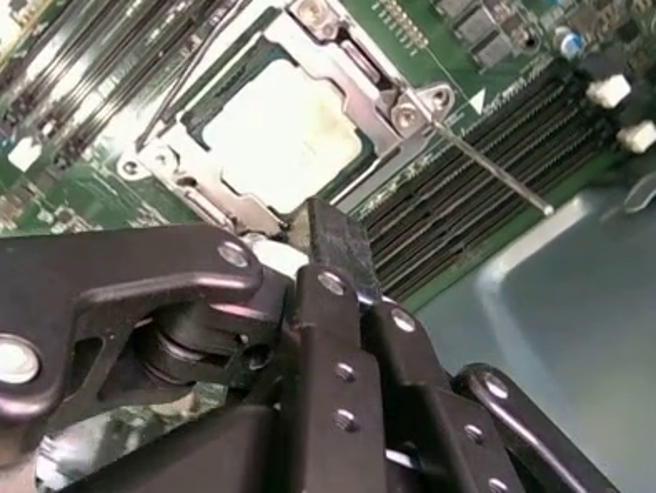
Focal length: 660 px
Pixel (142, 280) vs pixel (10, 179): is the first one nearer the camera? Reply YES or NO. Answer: YES
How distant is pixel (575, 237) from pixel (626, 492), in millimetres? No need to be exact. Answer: around 102 mm
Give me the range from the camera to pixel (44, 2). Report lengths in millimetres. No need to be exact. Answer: around 202 mm
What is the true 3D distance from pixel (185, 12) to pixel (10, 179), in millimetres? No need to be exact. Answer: around 87 mm
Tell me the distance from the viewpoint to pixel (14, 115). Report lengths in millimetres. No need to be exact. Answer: around 205 mm
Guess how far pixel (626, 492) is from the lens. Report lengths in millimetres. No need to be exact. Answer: around 163 mm
